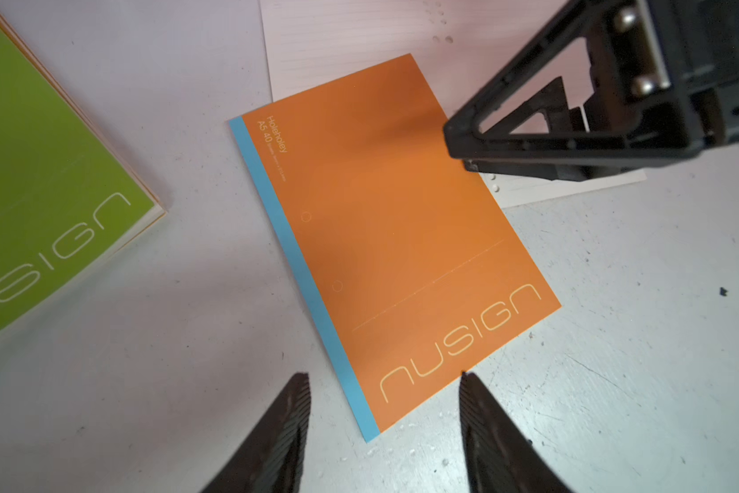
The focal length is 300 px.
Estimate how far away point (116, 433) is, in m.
0.15
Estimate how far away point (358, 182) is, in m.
0.21
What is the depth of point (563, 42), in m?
0.11
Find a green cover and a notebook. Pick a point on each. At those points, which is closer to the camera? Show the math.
Green cover: at (49, 201), depth ≈ 16.7 cm
Notebook: at (423, 284), depth ≈ 20.2 cm
Compare the depths: 16.7 < 20.2
Closer: green cover
